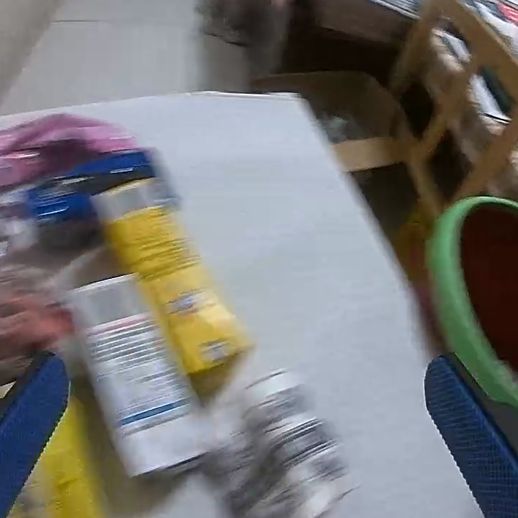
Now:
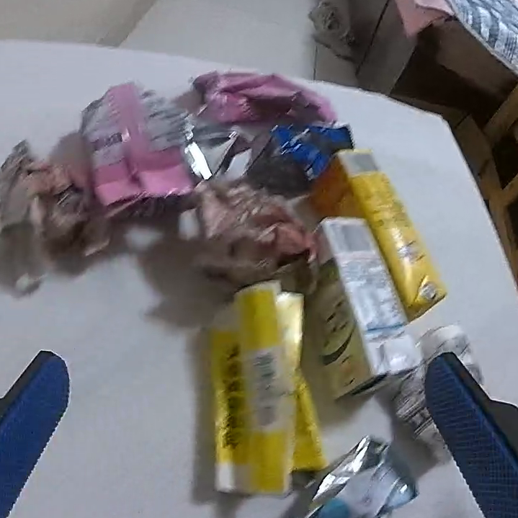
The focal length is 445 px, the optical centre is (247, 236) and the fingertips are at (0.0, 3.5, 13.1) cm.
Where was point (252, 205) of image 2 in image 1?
out of view
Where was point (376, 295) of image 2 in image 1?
[141, 371]
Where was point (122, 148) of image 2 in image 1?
out of view
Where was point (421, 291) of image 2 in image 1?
[207, 352]
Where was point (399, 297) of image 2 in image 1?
[180, 364]
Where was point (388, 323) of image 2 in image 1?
[159, 403]
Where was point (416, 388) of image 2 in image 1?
[242, 461]
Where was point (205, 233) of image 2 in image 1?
out of view
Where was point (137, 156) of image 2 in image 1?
out of view
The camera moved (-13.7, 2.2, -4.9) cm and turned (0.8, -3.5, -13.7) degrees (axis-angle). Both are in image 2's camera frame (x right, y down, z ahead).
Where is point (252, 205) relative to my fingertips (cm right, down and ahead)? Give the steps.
Same point in image 1: out of view, so can't triangulate
Estimated depth ≈ 28.1 cm
Right of the camera = (x − centre x) × depth / focal length = (252 − 247) × 28.1 / 445 = 0.3 cm
Down from the camera = (y − centre y) × depth / focal length = (205 − 236) × 28.1 / 445 = -2.0 cm
From the fingertips = (right, down, depth) − fingertips = (0.3, -2.0, 28.1) − (0.0, 3.5, 13.1) = (0.3, -5.5, 15.0) cm
Between the fingers? no
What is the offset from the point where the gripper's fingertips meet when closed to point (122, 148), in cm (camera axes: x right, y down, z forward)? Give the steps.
Same point in image 1: out of view, so can't triangulate
Estimated depth ≈ 26.9 cm
Right of the camera ≈ -7.8 cm
Down from the camera ≈ -5.5 cm
From the fingertips = (right, down, depth) − fingertips = (-7.8, -5.5, 26.9) − (0.0, 3.5, 13.1) = (-7.8, -9.0, 13.8) cm
Between the fingers? no
